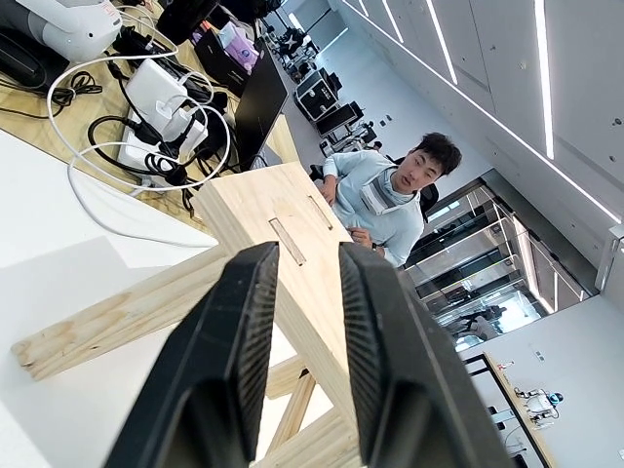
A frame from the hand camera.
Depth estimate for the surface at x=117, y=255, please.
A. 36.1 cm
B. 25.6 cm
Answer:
A
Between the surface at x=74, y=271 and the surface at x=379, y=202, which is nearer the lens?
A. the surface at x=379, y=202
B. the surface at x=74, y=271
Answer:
B
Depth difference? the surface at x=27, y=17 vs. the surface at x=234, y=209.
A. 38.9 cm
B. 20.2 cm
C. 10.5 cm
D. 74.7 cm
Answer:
B
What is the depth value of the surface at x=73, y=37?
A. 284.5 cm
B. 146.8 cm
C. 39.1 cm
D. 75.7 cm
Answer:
C
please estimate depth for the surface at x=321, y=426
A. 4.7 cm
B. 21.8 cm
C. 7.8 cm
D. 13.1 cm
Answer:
B
